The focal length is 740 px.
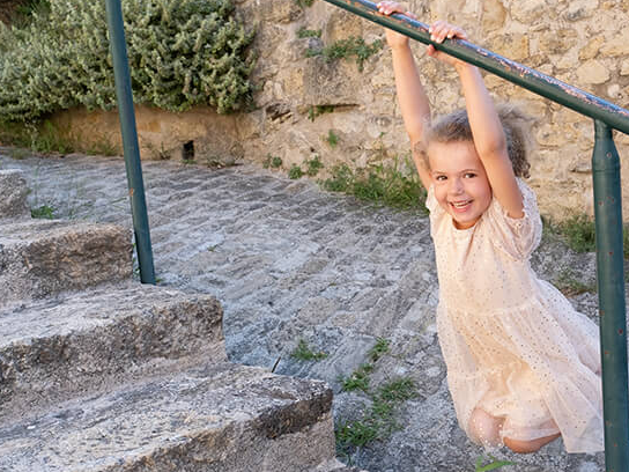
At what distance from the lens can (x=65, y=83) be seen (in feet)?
21.0

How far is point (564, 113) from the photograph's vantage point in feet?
13.4

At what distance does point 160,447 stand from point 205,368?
1.72 feet

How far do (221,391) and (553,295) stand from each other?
89 cm

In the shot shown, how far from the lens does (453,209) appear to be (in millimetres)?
1760

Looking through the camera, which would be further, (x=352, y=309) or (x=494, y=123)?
(x=352, y=309)

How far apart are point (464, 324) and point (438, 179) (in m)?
0.38

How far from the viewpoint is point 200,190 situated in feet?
17.4

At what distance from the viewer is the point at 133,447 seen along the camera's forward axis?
1609mm

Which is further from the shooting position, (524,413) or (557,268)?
(557,268)

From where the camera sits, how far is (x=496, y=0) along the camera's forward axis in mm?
4338

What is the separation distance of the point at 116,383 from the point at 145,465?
468mm

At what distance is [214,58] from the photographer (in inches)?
230

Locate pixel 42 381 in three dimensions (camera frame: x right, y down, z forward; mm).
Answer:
(-677, 364, 1874)

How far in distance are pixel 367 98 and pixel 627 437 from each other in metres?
4.05

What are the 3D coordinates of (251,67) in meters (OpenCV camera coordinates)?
(-0.48, -1.29, 5.87)

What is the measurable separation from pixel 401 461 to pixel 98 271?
1.16 metres

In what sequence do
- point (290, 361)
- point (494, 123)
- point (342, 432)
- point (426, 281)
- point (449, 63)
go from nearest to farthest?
1. point (494, 123)
2. point (342, 432)
3. point (290, 361)
4. point (426, 281)
5. point (449, 63)

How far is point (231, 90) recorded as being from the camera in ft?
19.0

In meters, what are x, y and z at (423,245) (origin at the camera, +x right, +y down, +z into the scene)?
(0.61, 0.06, 4.07)

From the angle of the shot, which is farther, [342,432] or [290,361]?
[290,361]

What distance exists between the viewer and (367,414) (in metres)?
2.61

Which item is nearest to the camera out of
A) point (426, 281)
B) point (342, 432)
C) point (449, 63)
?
point (342, 432)
